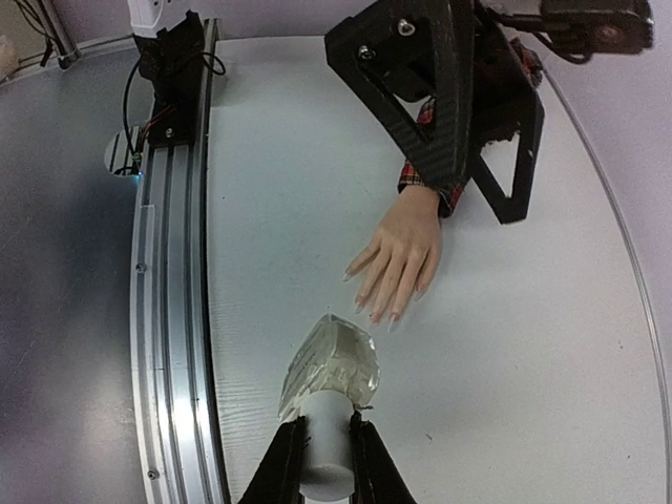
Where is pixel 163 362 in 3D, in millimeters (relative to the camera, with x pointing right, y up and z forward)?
(-183, -123, 361)

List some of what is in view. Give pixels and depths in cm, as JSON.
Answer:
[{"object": "bottle", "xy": [333, 368], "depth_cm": 10.6}]

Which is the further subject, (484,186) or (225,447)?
(225,447)

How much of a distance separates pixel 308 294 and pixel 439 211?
20.4 cm

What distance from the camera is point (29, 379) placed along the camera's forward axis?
0.330 meters

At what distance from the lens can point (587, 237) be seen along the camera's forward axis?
504mm

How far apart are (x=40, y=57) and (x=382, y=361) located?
2.766 ft

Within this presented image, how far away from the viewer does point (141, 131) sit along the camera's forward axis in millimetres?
469

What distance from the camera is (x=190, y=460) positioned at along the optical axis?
1.074ft

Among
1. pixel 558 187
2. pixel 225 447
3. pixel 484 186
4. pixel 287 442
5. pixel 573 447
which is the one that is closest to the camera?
pixel 287 442

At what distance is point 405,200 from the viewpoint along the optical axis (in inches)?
17.39

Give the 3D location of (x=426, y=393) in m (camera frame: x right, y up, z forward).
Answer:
(0.115, -0.165, 0.393)

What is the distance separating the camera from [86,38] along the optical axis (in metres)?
0.507

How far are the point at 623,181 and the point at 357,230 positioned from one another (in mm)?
566

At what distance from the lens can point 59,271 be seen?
0.384 metres

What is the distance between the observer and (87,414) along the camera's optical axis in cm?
32.9

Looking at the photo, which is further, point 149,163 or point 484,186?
point 149,163

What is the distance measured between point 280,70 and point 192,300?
39.7cm
